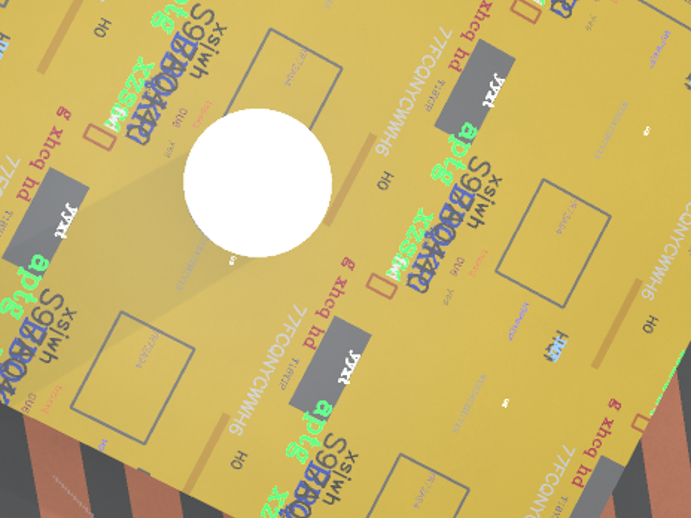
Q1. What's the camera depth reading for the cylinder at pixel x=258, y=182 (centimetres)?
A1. 20.1

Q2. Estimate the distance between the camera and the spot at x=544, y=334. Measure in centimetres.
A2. 25.1

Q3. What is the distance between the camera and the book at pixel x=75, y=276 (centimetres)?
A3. 23.4

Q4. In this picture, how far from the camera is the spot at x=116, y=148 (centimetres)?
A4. 23.4

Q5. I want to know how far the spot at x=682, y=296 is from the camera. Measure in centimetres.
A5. 25.6

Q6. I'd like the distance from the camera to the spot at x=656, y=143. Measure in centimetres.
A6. 25.4

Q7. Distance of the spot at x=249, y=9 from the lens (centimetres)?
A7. 23.8

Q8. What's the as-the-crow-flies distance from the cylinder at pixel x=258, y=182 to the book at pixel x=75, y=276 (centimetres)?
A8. 5.9

